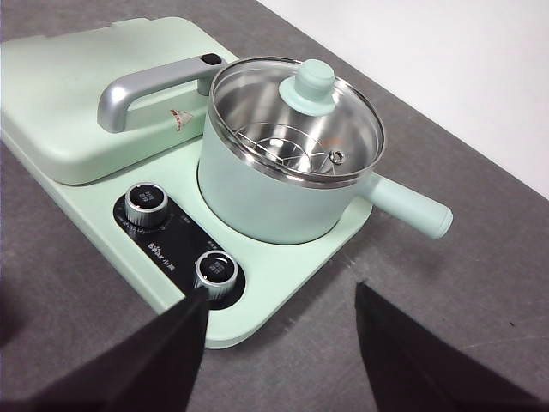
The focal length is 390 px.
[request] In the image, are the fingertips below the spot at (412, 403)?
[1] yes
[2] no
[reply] 2
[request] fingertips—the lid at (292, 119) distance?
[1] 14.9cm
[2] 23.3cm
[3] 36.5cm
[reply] 2
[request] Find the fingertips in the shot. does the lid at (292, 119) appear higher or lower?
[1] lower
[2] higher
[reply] 2
